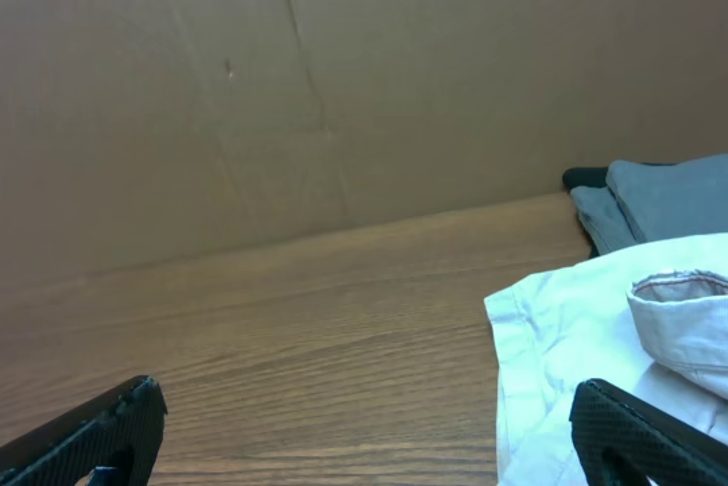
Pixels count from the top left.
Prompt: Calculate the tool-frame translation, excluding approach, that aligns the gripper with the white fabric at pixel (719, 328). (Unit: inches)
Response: Right: 6.7in; down: 2.1in

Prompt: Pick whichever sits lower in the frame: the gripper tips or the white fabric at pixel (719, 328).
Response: The gripper tips

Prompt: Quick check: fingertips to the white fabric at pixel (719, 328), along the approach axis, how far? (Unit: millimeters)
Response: 102mm

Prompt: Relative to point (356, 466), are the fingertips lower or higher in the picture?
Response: Higher

